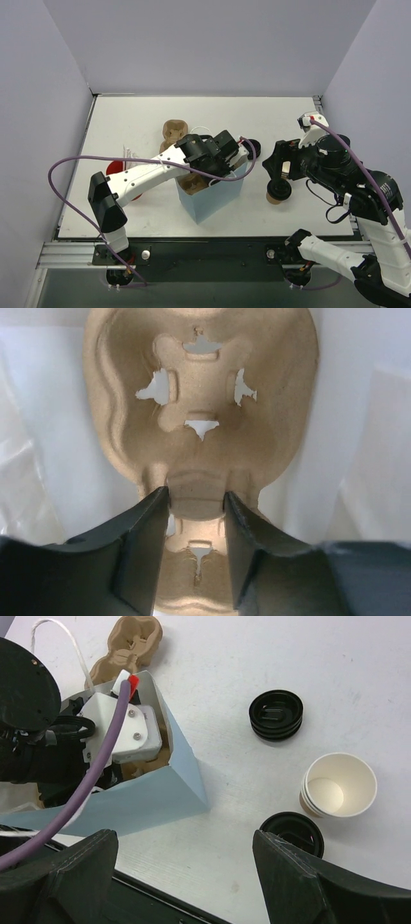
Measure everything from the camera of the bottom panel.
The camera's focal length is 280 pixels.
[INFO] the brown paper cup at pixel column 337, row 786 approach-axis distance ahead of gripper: 8 in
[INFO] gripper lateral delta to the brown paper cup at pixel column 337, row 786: right 10 in
